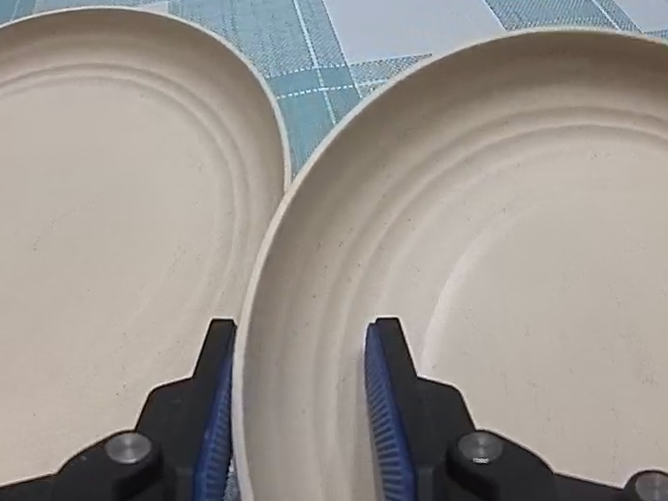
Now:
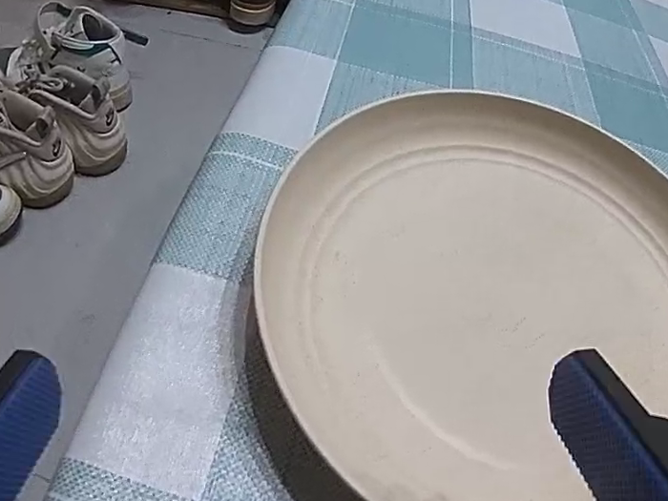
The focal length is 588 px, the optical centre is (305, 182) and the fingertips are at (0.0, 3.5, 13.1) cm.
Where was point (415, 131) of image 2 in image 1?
out of view
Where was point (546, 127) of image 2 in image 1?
[56, 33]
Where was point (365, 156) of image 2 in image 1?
out of view
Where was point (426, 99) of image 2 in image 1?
out of view
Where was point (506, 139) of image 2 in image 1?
[31, 62]
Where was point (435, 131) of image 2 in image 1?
out of view
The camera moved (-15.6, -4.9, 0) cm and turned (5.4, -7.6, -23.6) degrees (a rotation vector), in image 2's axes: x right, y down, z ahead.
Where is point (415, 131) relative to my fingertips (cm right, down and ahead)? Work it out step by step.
Same point in image 1: out of view, so can't triangulate
Depth by eye: about 24.2 cm
Right of the camera = (x - centre x) * depth / focal length = (415 - 305) * 24.2 / 588 = 4.5 cm
Down from the camera = (y - centre y) * depth / focal length = (131 - 182) * 24.2 / 588 = -2.1 cm
Offset = (right, down, depth) - fingertips = (4.5, -2.1, 24.2) - (0.0, 3.5, 13.1) = (4.5, -5.6, 11.1) cm
Would the fingertips close on that exact spot? no
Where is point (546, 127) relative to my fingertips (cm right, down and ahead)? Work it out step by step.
Same point in image 1: (56, 33)
Lens distortion: too large to triangulate
Depth by eye: about 25.0 cm
Right of the camera: about 10.9 cm
Down from the camera: about -2.5 cm
Offset = (right, down, depth) - fingertips = (10.9, -2.5, 25.0) - (0.0, 3.5, 13.1) = (10.9, -6.0, 11.9) cm
Would the fingertips close on that exact spot? no
